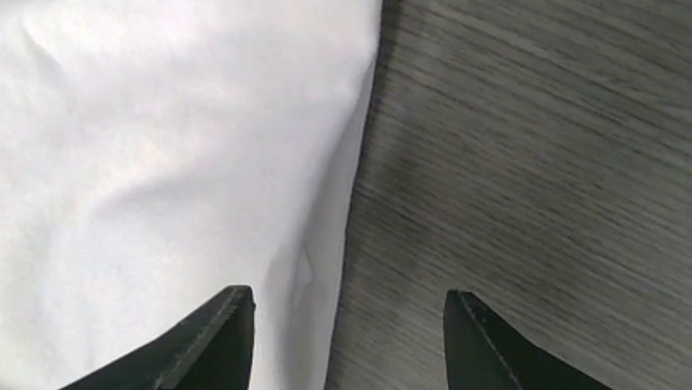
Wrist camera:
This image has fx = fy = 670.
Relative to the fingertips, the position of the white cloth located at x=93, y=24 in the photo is higher.
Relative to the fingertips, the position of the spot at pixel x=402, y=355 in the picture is lower.
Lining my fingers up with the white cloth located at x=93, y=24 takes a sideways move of 6.9 cm left.
